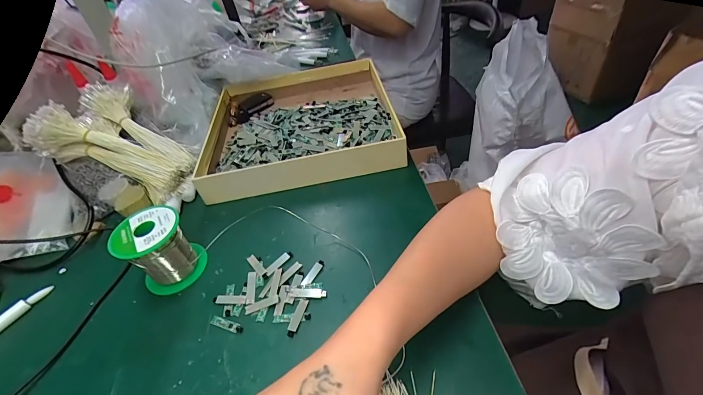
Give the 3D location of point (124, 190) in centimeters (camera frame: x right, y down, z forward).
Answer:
(-28.3, -0.9, 42.1)

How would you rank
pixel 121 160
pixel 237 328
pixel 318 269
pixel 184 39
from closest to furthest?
1. pixel 237 328
2. pixel 318 269
3. pixel 121 160
4. pixel 184 39

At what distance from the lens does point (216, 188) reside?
436 millimetres

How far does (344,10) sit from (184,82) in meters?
0.424

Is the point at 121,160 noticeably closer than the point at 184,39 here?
Yes

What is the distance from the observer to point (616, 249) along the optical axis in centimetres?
24.0

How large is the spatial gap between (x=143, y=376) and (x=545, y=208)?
372 millimetres

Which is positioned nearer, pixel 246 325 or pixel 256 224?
pixel 246 325

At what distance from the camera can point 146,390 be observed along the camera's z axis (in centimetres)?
29.1

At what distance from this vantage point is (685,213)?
194 millimetres

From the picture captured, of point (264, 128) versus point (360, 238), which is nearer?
point (360, 238)

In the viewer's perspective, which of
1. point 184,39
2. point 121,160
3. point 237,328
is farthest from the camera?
point 184,39

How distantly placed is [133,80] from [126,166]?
170 millimetres

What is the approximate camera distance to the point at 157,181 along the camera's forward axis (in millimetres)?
440

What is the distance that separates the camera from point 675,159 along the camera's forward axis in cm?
20.0

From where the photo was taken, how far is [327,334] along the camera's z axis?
30.9 centimetres

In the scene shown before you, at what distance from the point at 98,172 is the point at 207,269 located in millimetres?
225

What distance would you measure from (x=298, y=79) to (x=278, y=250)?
0.340 meters

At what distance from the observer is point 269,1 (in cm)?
105.0

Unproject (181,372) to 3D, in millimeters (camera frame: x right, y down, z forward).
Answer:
(-150, 155, 299)

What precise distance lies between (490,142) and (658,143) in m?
0.588

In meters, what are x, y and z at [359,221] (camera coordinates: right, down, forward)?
(0.009, 0.028, 0.393)

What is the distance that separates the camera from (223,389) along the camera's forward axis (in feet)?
0.931
